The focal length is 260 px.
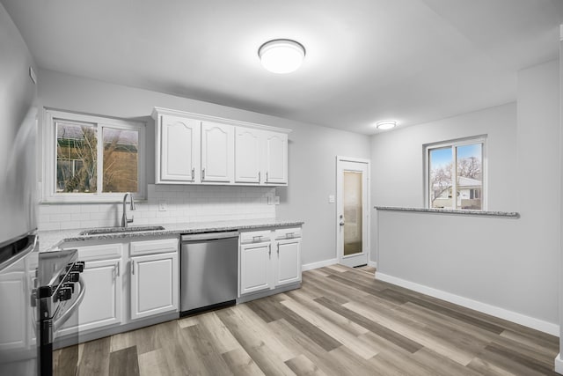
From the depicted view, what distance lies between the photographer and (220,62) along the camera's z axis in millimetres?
2574

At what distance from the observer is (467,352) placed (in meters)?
2.11

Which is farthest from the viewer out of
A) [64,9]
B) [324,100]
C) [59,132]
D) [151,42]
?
[324,100]

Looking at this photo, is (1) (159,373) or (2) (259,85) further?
(2) (259,85)

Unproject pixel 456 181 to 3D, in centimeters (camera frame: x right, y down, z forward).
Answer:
(294, -10, 442)

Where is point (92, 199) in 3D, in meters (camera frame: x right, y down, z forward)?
(-2.05, 0.12, 2.87)

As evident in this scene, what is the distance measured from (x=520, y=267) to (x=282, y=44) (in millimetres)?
3099

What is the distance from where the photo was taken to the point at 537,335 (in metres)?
2.37

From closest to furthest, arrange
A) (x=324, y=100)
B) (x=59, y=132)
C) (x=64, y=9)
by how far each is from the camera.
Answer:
(x=64, y=9) → (x=59, y=132) → (x=324, y=100)

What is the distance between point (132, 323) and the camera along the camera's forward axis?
96.7 inches

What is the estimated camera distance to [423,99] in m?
3.54

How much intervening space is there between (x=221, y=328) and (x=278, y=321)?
0.56 metres

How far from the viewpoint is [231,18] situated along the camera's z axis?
6.35 ft

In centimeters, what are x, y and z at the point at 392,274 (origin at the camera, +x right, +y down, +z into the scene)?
(159, 123, 376)

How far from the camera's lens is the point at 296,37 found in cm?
215

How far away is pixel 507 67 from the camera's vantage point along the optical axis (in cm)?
269

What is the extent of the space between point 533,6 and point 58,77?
412 cm

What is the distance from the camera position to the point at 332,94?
3.38m

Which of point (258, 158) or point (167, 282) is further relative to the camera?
point (258, 158)

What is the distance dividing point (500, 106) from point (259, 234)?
387 cm

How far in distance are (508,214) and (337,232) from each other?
2641mm

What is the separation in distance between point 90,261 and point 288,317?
6.28ft

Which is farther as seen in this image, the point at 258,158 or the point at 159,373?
the point at 258,158
